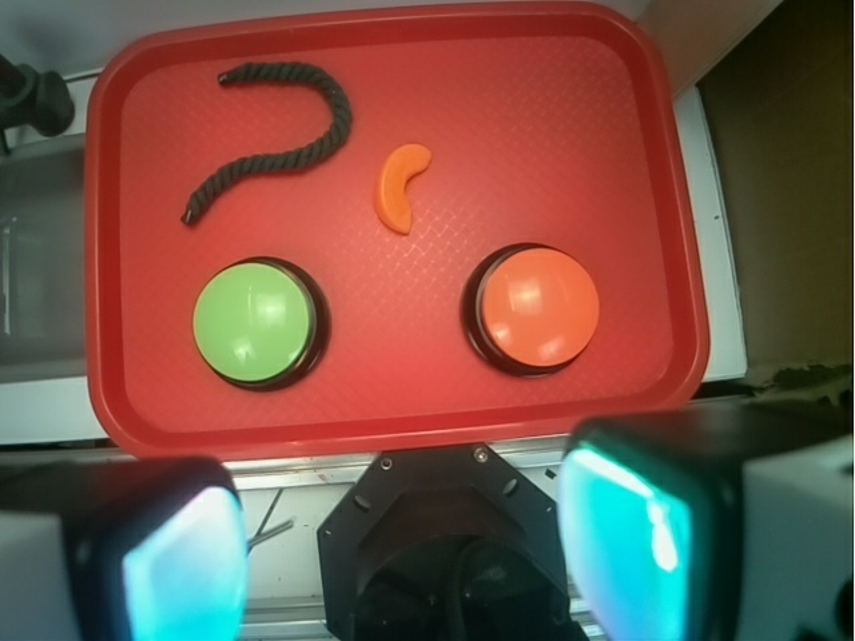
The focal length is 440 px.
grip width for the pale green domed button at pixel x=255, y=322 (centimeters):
7.6
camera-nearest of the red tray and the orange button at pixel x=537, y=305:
orange button
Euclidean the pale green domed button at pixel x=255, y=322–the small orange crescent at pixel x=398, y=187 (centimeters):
12.2
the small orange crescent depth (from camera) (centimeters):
28.0
